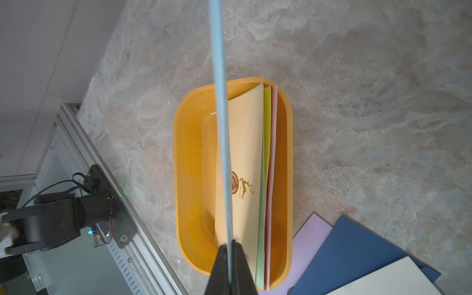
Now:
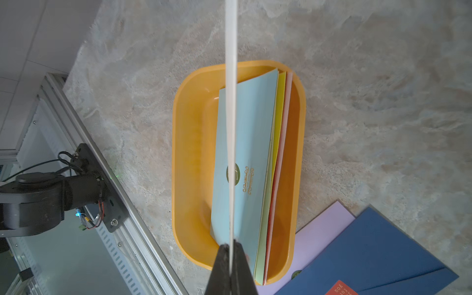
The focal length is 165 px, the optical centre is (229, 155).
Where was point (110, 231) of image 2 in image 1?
[120, 247]
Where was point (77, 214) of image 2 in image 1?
[90, 232]
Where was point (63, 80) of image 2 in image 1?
[77, 108]
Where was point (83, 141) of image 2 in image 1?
[95, 162]
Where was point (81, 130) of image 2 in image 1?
[93, 152]
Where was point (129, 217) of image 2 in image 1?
[138, 233]
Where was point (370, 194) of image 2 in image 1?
[366, 197]
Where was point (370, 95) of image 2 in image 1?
[355, 102]
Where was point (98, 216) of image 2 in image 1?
[109, 233]
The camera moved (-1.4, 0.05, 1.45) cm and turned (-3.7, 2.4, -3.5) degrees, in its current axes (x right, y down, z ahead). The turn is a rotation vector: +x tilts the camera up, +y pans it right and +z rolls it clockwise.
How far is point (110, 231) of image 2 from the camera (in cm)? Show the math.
Same point in image 1: (120, 247)
Lens distortion: small, but non-square pixels can throw off triangulation
Depth by eye ≈ 38.1 cm
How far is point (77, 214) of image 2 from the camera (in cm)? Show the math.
Same point in image 1: (90, 232)
Lens distortion: small, but non-square pixels can throw off triangulation
Depth by eye ≈ 39.3 cm
